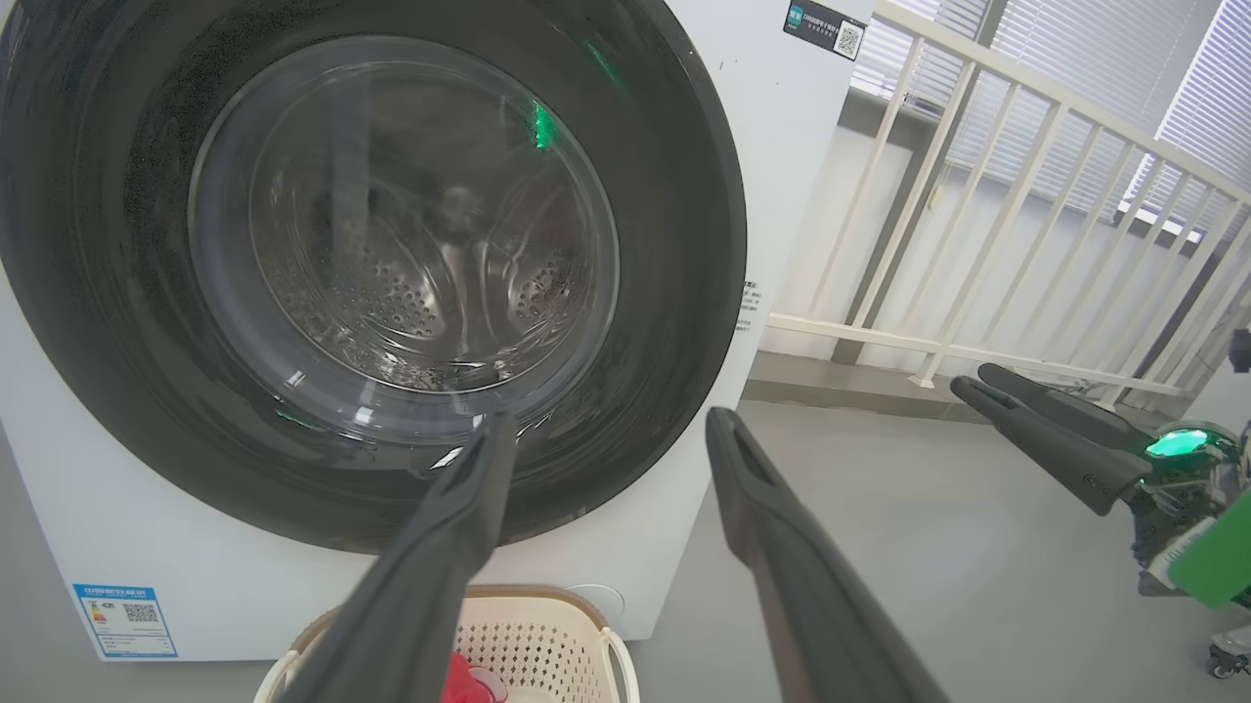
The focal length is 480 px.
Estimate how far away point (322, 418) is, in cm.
37.3
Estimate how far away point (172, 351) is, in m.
0.297
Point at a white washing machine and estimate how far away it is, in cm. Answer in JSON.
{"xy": [388, 218], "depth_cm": 35.0}
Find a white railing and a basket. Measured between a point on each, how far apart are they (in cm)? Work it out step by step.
White railing: pixel (1114, 367), depth ≈ 181.2 cm
Basket: pixel (536, 636), depth ≈ 48.8 cm
Offset in the image plane ≈ 205.4 cm
Depth offset = 181.2 - 48.8 = 132.4 cm
Distance = sqrt(offset in the image plane^2 + depth offset^2) = sqrt(205.4^2 + 132.4^2) = 244.4 cm
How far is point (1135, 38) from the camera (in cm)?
139.3
